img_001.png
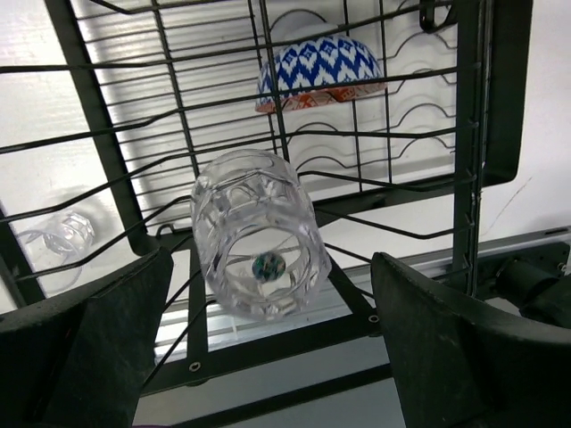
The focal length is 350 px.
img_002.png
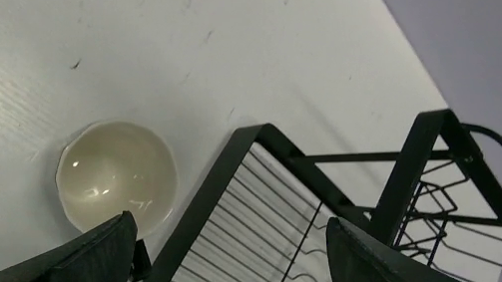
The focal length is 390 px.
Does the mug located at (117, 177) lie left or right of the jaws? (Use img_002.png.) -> That's left.
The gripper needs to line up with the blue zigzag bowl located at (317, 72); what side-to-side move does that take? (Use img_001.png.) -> 28 mm right.
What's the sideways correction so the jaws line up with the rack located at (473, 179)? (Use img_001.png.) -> I'd say 92 mm right.
